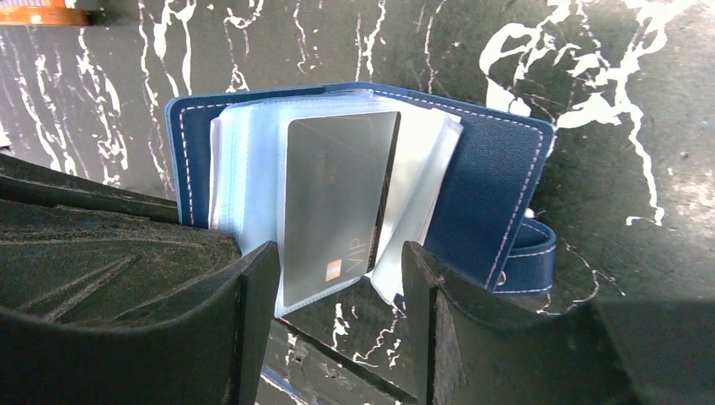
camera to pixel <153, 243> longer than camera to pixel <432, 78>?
No
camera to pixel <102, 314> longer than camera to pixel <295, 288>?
No
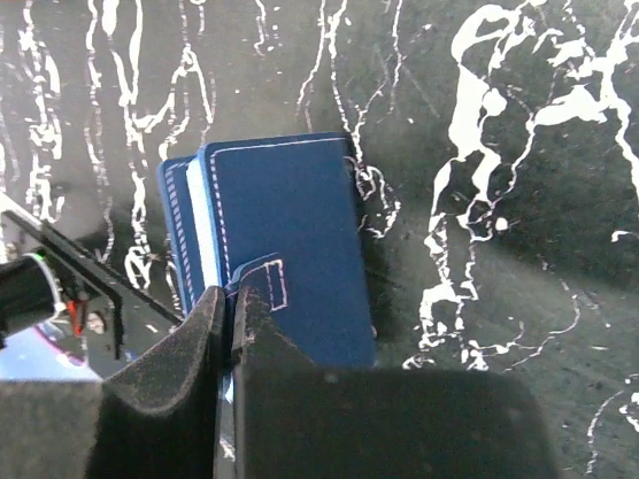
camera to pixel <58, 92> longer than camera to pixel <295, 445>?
Yes
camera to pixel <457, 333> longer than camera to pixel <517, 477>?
Yes
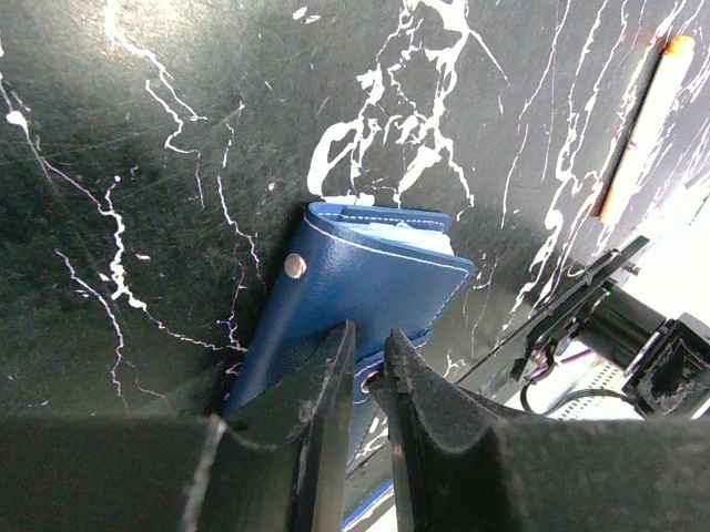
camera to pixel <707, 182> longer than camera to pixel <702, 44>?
Yes
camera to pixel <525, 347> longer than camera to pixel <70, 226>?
Yes
